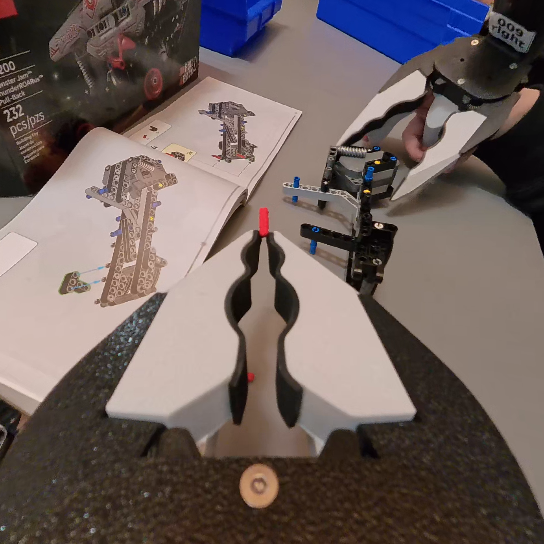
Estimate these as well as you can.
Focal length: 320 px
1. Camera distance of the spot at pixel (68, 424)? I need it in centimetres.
Roughly 6.1 cm.
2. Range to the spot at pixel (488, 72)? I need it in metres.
Close to 0.281 m.
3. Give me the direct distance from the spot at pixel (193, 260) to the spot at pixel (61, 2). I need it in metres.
The distance is about 0.174 m.
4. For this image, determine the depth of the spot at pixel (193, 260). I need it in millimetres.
211 mm from the camera.
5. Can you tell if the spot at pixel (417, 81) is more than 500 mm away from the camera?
No
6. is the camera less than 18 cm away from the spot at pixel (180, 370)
Yes
